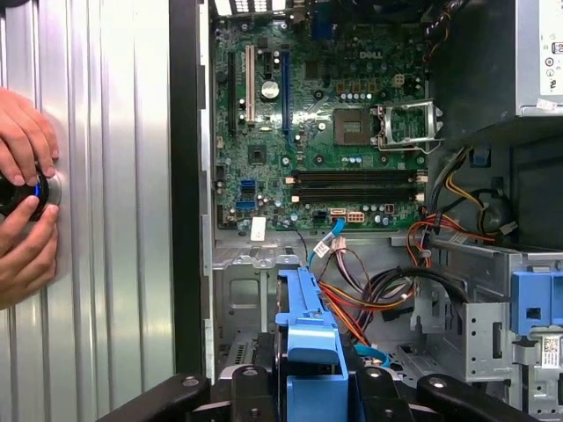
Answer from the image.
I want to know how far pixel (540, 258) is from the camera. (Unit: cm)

Depth: 25.7 centimeters.

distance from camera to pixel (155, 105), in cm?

Close to 41.3 centimeters.

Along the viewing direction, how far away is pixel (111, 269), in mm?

416 millimeters, roughly.

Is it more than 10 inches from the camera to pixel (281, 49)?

yes

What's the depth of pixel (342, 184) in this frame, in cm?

Somewhere near 39.9 centimeters.

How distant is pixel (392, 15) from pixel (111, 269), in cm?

Around 41.5 centimeters, point to point.

